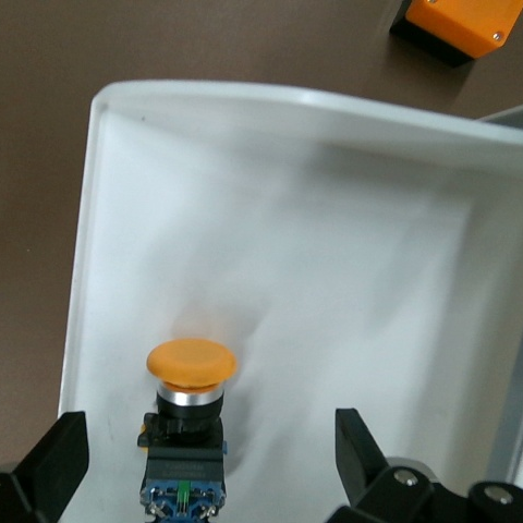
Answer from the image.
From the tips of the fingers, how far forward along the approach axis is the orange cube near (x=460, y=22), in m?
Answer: 0.195 m more.
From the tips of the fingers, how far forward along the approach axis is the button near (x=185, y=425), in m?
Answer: 0.009 m more.
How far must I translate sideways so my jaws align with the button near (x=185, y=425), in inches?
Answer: It comes to 0.4 in to the left.
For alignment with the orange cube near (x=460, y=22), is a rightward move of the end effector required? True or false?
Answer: true
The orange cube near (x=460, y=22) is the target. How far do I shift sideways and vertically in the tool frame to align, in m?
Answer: You'd move 0.189 m to the right and 0.230 m up.
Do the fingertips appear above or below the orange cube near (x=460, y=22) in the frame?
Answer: The fingertips appear below the orange cube near (x=460, y=22) in the frame.
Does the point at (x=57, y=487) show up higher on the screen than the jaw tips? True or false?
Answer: False.
